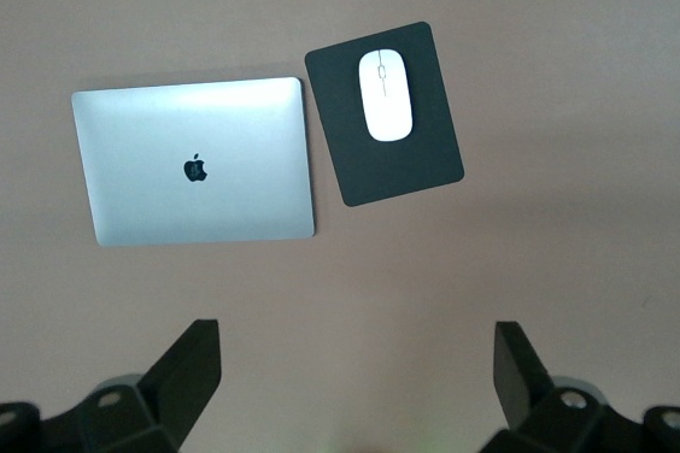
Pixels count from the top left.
Please give the three-axis offset from the jaws to the white mouse @ (x=380, y=68). Measure in cm.
=> right 0, up 15, forward 42
